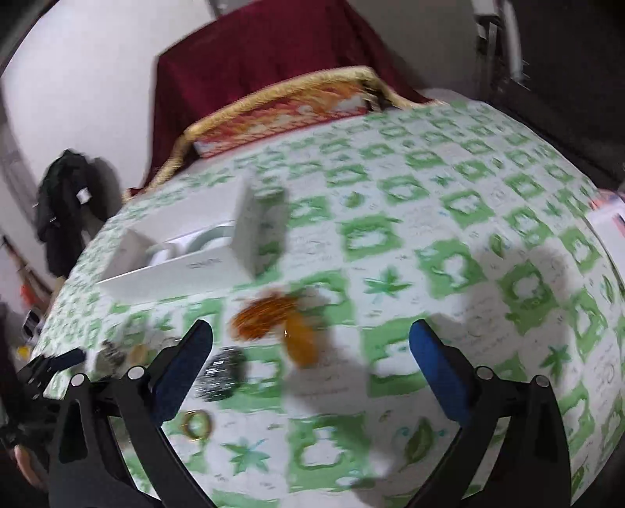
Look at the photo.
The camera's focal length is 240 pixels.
In the real scene, the point at (291, 290) and the point at (251, 180) are separated by 200 millimetres, point to point.
The point at (223, 138) lies at a distance from the point at (480, 401) of about 591 millimetres.
From the lens, the point at (251, 180) is about 307 millimetres away.
Measured from the camera, the point at (291, 290) is 168 millimetres away.
The distance between the lens and the point at (480, 401) is 49 millimetres.
Along the camera's viewing axis, the point at (165, 127) is 439 millimetres out.
The scene depth at the point at (229, 349) is 148 millimetres.
Looking through the camera, the point at (484, 90) is about 406 millimetres away.
